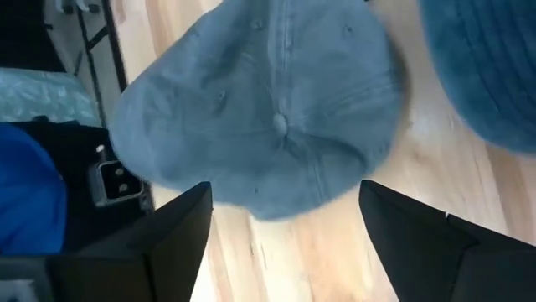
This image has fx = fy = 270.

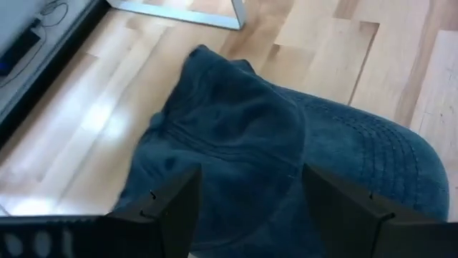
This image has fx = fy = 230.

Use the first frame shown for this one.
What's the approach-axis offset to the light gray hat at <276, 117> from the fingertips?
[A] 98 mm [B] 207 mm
A
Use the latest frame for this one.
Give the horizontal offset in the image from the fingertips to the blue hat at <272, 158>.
right by 14 mm
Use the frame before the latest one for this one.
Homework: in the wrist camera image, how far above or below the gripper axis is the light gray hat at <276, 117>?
up by 7 mm
